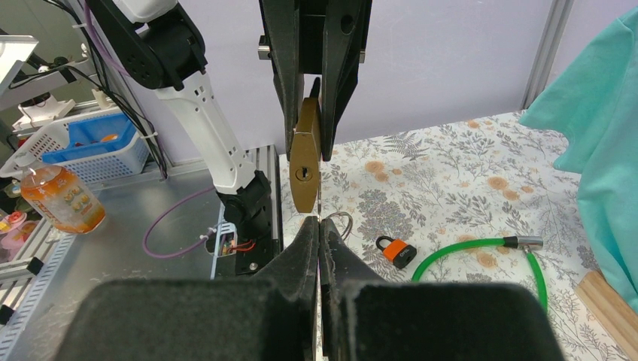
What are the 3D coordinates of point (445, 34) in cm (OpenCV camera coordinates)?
(28.9, -35.3, 75.9)

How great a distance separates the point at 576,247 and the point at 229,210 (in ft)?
1.959

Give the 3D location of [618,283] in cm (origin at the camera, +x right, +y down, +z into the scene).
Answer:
(39.7, 13.4, 43.2)

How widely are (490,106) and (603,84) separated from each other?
0.590 metres

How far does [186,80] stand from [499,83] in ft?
2.626

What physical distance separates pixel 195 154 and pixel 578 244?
2.863 ft

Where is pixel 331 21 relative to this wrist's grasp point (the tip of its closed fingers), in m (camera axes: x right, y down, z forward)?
(0.006, -0.109, 0.032)

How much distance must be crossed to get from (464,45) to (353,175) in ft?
1.371

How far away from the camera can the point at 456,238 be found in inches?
23.28

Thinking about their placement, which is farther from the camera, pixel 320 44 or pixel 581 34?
pixel 581 34

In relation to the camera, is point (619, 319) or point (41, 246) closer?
point (619, 319)

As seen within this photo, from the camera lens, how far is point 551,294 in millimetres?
493

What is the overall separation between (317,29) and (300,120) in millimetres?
65

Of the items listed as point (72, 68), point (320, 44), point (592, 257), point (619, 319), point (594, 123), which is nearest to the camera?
point (320, 44)

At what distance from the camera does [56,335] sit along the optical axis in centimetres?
55.3

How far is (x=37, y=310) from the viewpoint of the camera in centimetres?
59.6

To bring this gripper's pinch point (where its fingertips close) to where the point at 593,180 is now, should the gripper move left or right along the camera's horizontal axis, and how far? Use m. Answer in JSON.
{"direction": "right", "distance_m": 0.334}

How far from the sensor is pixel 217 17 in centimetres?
67.6

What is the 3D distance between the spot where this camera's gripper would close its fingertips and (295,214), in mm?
548

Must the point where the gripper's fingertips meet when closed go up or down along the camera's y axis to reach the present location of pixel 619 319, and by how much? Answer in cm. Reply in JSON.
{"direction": "down", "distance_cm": 15.9}

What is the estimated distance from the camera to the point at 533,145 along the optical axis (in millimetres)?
751

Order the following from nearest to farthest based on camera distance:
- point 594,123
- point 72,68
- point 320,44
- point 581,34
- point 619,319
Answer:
point 320,44 → point 594,123 → point 619,319 → point 72,68 → point 581,34

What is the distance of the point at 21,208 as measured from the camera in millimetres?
1905

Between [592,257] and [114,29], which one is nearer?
[114,29]

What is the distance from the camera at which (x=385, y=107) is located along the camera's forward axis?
0.873m

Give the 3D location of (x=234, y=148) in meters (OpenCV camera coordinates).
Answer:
(-0.142, -0.058, 0.525)

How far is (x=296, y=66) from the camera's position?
19.0 centimetres
